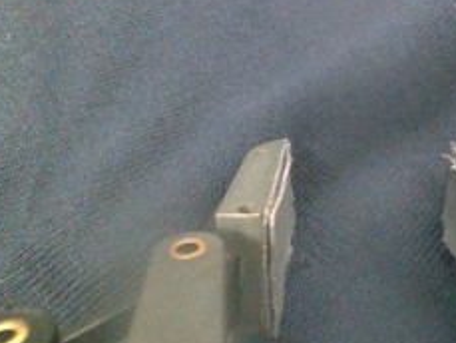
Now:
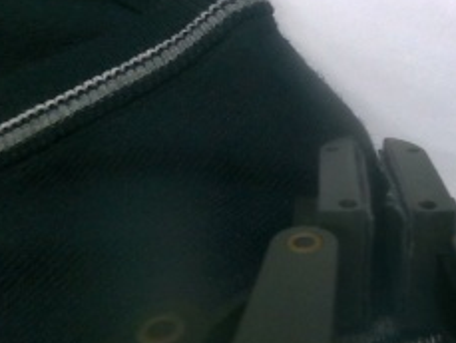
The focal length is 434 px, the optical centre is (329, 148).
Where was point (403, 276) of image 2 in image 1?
on the gripper
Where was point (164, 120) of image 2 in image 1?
out of view
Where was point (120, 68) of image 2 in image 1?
out of view
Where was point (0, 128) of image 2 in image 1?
out of view
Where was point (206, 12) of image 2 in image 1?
out of view
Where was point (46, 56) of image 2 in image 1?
out of view
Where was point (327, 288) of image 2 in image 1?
on the gripper
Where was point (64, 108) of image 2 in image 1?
out of view
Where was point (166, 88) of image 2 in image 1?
out of view
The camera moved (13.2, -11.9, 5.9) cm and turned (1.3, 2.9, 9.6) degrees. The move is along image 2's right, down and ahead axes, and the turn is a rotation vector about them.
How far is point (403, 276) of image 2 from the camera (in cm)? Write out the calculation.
Match in image 1: it moves with the camera, so can't triangulate
Depth by eye: about 8.6 cm
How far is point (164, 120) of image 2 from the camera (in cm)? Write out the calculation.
Match in image 1: out of view, so can't triangulate
Depth by eye: about 14.2 cm
